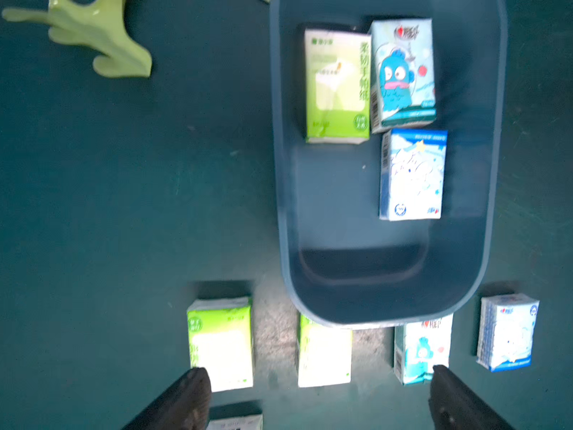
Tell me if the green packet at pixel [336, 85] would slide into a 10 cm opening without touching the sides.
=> yep
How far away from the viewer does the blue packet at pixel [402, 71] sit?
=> approx. 19.1 cm
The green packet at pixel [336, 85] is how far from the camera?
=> approx. 18.4 cm
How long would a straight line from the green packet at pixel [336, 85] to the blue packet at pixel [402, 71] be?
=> approx. 5.6 cm
